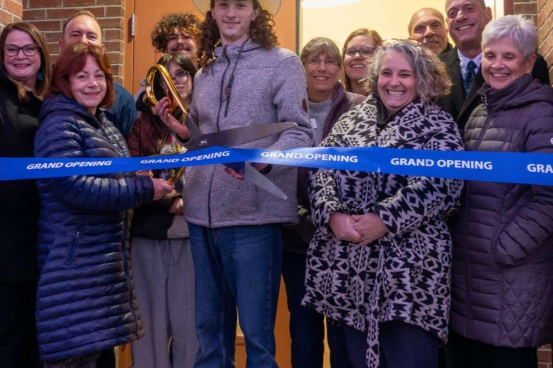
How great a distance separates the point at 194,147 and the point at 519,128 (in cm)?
144

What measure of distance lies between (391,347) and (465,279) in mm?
459

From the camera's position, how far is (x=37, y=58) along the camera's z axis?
12.1 feet

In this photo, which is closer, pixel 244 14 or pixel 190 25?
pixel 244 14

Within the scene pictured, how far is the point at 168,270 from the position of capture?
399cm

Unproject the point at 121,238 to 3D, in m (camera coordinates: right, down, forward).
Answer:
(-0.78, 0.27, 3.45)

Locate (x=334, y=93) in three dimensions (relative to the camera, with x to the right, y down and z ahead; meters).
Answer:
(0.33, -0.53, 4.04)

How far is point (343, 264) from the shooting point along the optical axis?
3084 mm

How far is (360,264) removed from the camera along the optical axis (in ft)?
9.93

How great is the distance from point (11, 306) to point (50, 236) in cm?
53

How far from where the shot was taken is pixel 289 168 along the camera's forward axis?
3.35 meters

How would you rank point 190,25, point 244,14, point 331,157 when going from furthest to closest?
point 190,25
point 244,14
point 331,157

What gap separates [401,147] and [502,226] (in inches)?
21.4

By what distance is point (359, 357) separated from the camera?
3070mm

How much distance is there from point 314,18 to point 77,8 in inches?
74.9

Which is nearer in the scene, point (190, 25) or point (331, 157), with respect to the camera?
point (331, 157)

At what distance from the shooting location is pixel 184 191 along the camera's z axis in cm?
347

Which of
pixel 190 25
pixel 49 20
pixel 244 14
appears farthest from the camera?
pixel 49 20

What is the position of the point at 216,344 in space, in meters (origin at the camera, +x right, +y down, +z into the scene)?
(-0.29, 0.76, 3.31)

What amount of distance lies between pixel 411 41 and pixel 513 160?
802mm

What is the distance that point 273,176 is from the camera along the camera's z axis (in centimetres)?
329

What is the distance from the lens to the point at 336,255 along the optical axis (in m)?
3.11
